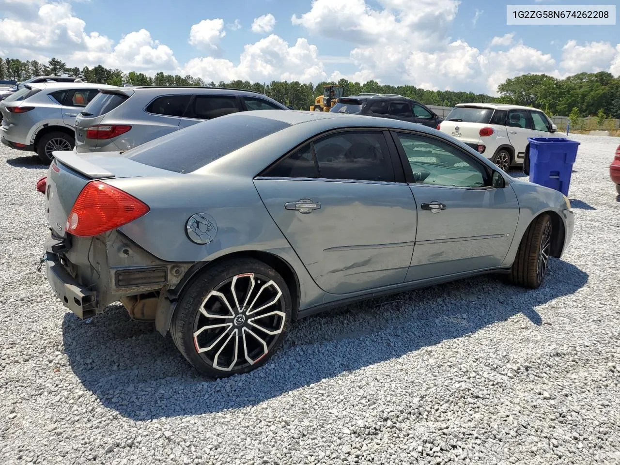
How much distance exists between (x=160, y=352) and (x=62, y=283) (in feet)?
2.54

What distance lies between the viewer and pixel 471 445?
8.38 feet

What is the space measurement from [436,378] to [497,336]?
0.88m

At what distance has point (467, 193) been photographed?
400 centimetres

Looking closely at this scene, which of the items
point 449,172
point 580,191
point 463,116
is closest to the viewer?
point 449,172

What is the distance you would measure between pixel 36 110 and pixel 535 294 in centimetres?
1002

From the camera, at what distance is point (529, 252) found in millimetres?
4598

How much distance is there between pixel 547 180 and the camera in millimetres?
8453

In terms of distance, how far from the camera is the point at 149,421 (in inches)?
102

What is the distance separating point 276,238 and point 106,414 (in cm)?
131

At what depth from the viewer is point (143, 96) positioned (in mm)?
7707

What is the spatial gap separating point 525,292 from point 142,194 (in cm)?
363

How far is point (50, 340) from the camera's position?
11.0 ft

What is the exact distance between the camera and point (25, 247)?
5.15 meters

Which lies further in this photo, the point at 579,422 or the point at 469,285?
the point at 469,285

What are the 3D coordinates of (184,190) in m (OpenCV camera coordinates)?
(-0.69, -0.23, 2.74)

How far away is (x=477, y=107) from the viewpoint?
40.6 ft

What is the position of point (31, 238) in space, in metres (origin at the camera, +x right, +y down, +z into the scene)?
(-3.06, 0.06, 5.49)

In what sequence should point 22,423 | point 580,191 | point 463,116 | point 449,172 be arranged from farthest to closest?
point 463,116 > point 580,191 > point 449,172 > point 22,423

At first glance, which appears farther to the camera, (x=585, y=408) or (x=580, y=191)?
(x=580, y=191)

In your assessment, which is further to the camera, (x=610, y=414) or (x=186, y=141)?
(x=186, y=141)

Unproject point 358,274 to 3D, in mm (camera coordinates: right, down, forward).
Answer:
(337, 290, 3455)

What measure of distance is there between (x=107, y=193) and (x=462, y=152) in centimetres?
281
